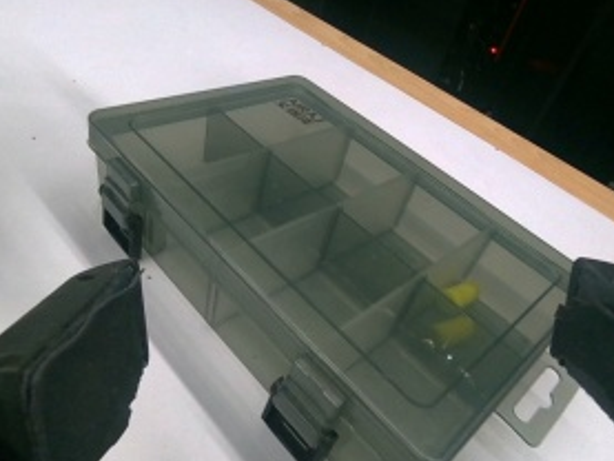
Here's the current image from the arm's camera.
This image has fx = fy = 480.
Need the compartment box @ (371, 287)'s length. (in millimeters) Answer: About 213 millimeters.
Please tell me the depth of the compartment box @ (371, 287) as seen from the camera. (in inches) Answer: The camera is 9.1 inches from the compartment box @ (371, 287).
